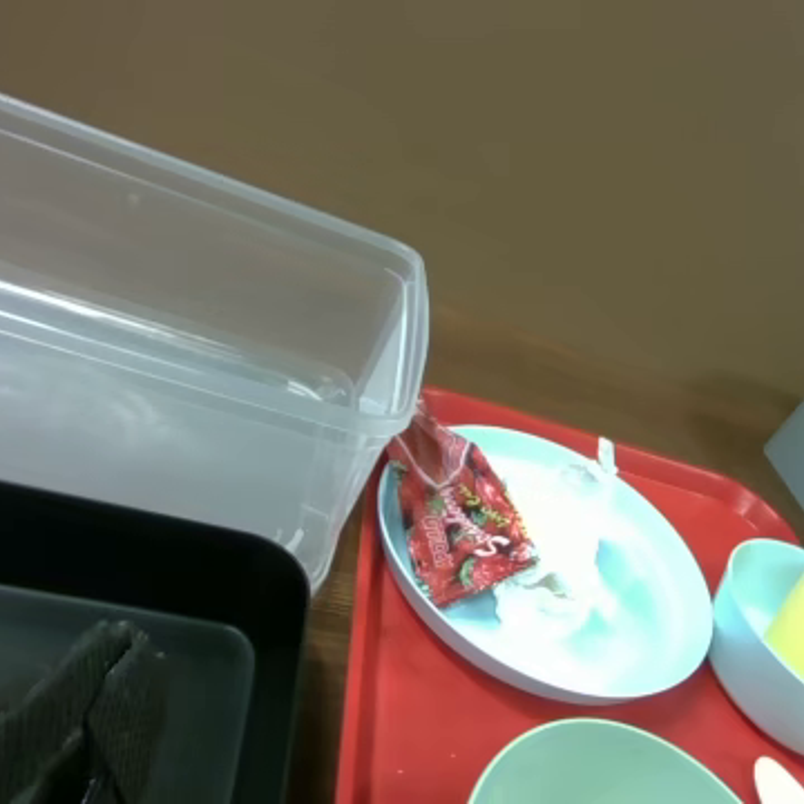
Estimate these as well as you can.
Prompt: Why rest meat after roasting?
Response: So it keeps its juices

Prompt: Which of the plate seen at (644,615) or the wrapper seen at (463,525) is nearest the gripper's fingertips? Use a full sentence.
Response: Among the plate seen at (644,615) and the wrapper seen at (463,525), the end effector's fingertips are closer to the wrapper.

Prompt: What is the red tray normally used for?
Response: Carrying food and dishes

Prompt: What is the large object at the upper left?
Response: It is a clear plastic container.

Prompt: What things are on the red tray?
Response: A pale blue plate, a red wrapper, crumpled white material, a green bowl and a pale blue cup or bowl

